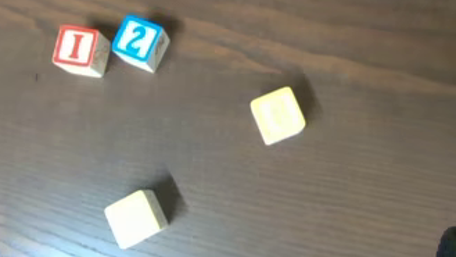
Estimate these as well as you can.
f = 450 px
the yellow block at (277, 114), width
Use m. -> Approximately 0.03 m
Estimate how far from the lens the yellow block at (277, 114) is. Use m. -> Approximately 0.31 m
